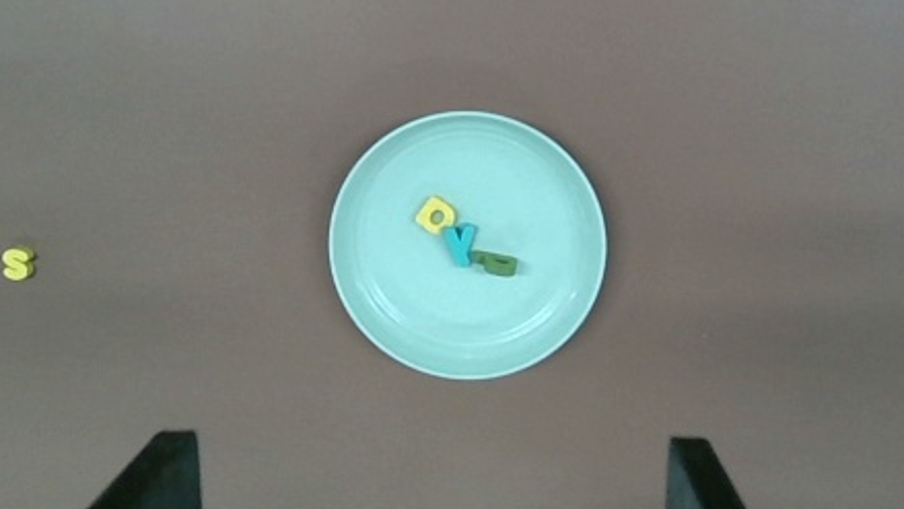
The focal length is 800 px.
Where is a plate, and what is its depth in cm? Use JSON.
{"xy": [462, 324], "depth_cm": 60.3}
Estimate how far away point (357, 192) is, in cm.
57.8
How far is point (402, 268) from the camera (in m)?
0.60
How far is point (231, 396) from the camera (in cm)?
62.8
